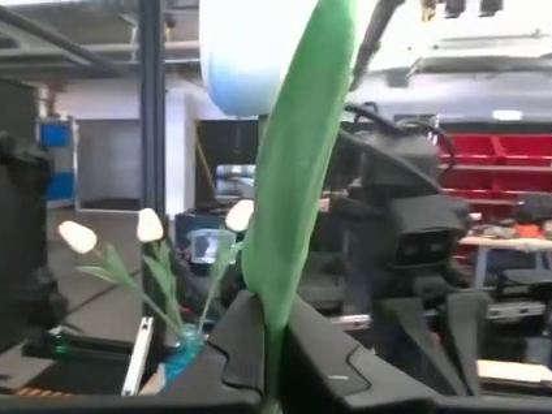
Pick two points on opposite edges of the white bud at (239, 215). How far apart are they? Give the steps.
True span ≈ 4.8 cm
Endpoints: (233, 229), (247, 200)
Apparent span = √((247 - 233)² + (229 - 200)²) = 32 px
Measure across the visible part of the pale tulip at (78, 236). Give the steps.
True span ≈ 4.6 cm
Endpoints: (65, 223), (92, 249)
Apparent span = √((92 - 65)² + (249 - 223)²) = 37 px
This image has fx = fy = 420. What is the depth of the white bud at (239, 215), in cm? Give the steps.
Depth = focal length · true span / apparent span = 420 · 4.8 / 32 = 63.0 cm
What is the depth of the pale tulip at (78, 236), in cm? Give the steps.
Depth = focal length · true span / apparent span = 420 · 4.6 / 37 = 52.2 cm
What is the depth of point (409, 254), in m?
0.30
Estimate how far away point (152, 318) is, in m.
0.76
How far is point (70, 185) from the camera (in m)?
4.20
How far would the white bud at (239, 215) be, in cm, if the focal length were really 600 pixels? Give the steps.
Depth = focal length · true span / apparent span = 600 · 4.8 / 32 = 90.0 cm
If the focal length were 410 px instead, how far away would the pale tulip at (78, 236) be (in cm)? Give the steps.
Depth = focal length · true span / apparent span = 410 · 4.6 / 37 = 51.0 cm
